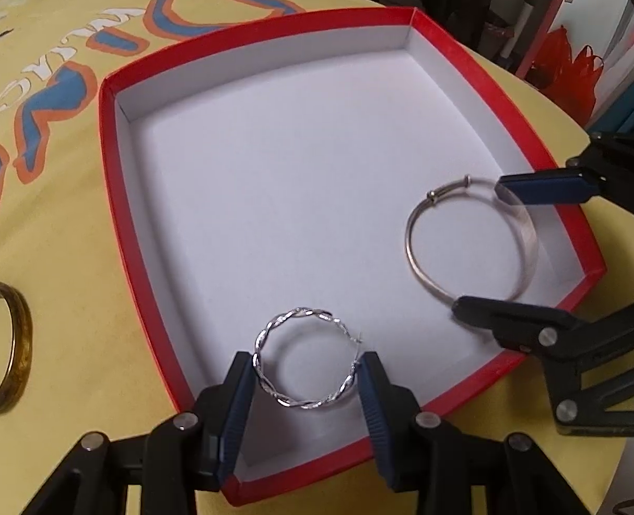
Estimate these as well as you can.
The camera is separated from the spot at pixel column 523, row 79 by 104.9 centimetres.
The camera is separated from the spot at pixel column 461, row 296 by 12.7 centimetres.
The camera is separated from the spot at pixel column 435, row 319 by 13.6 centimetres.
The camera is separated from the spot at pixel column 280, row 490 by 8.0 centimetres.
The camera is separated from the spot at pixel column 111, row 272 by 13.0 centimetres.
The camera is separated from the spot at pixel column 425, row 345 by 13.1 centimetres.
